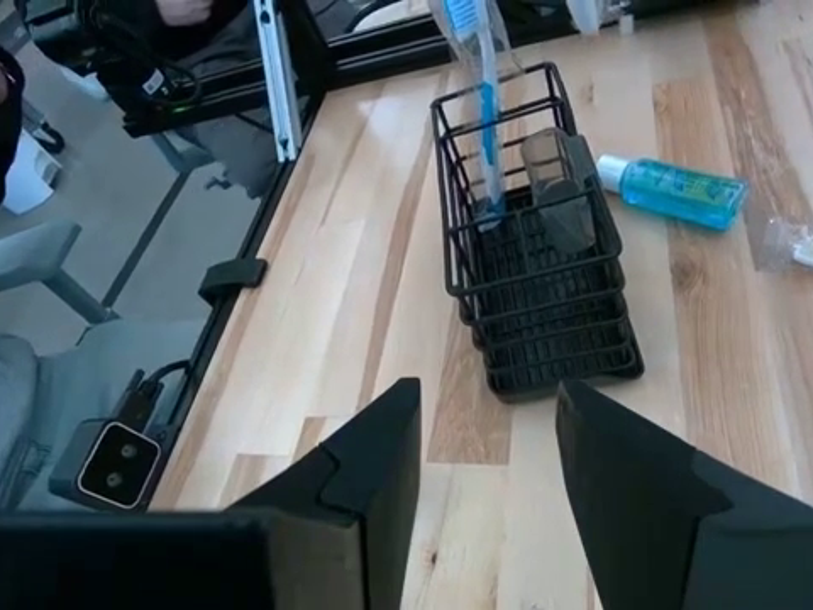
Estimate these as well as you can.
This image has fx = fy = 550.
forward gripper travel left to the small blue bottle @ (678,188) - 23.9 cm
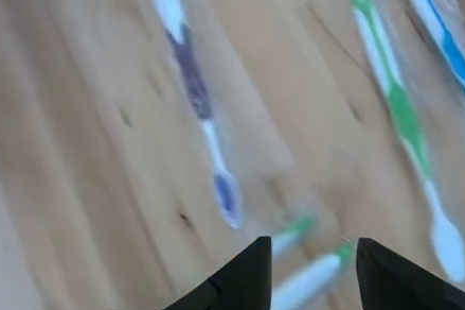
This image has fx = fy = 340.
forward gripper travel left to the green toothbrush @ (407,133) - 10.0 cm
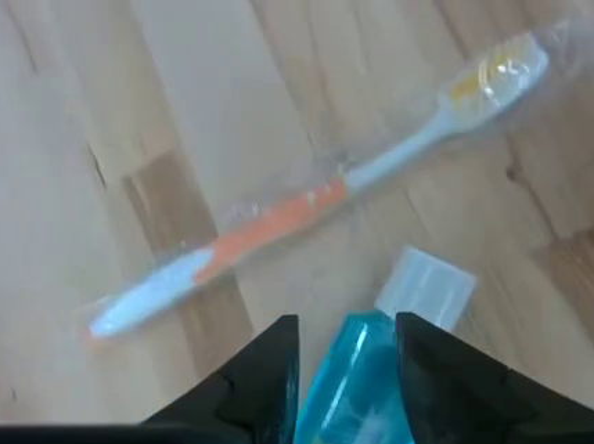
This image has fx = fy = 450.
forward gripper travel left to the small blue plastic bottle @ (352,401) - 1.1 cm
